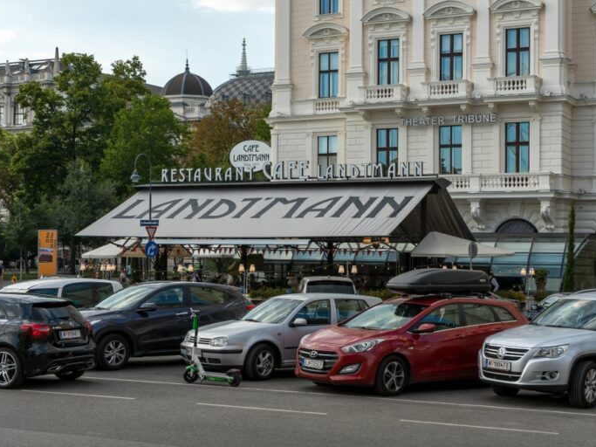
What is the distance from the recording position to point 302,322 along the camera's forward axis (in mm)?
19376

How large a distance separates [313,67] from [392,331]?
36973 mm

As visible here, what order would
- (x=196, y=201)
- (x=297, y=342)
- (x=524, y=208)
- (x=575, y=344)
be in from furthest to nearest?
(x=524, y=208) → (x=196, y=201) → (x=297, y=342) → (x=575, y=344)

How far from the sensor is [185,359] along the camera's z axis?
19014mm

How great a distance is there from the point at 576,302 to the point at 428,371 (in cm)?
264

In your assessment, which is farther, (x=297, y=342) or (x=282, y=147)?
(x=282, y=147)

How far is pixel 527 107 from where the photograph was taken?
156 ft

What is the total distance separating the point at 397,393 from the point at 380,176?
2071 cm

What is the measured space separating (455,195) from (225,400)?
1318 inches

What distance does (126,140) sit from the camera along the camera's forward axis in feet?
228

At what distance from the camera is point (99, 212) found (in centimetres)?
6586

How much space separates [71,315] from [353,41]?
35.6 metres

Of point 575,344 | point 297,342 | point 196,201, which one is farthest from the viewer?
point 196,201

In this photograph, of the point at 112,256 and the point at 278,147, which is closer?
the point at 112,256

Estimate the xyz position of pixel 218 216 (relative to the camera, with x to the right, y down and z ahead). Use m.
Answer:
(-2.71, -0.22, 36.10)

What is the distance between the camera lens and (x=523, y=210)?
47.7 m

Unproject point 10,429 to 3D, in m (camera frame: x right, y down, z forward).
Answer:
(-3.48, 2.49, 12.83)

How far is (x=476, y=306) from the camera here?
60.2ft

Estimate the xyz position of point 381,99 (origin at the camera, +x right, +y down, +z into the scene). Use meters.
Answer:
(3.95, -5.83, 49.83)

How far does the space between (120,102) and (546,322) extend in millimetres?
60507

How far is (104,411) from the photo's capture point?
1445 cm

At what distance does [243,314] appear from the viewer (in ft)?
72.7

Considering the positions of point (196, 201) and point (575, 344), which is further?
point (196, 201)
